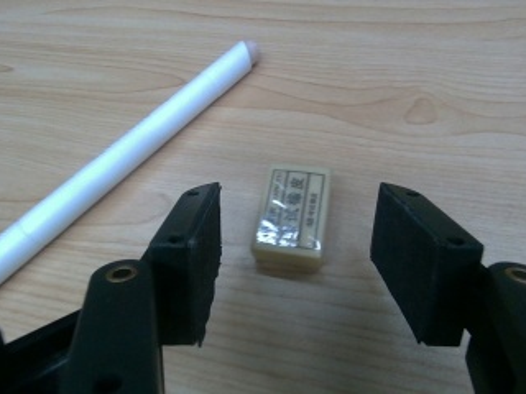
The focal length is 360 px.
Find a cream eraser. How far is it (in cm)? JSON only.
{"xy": [288, 240], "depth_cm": 11.0}
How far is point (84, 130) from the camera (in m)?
0.160
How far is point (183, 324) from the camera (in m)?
0.073
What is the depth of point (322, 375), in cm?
10.2
